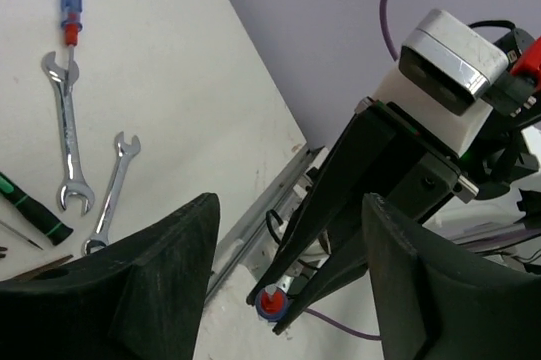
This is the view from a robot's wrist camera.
left or right of the jaws: the green-handled screwdriver seen at (22, 202)
Reply in plain English.
=> The green-handled screwdriver seen at (22, 202) lies to the gripper's left.
Suppose you drive the end effector forward by 0.2 m. Would you still come up short of the green-handled screwdriver seen at (22, 202)?
=> No
